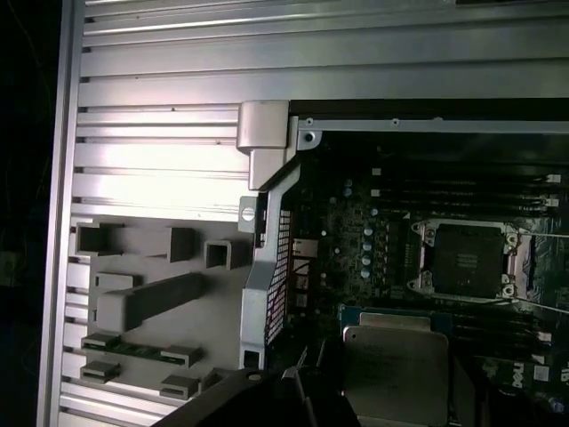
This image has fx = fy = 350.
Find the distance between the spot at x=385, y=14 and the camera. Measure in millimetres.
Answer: 367
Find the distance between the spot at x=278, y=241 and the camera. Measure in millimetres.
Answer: 236
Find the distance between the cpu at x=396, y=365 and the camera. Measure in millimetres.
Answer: 121
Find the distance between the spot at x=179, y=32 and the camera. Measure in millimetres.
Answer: 429
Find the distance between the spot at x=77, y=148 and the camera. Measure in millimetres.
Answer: 463
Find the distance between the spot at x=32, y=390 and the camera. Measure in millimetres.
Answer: 1508
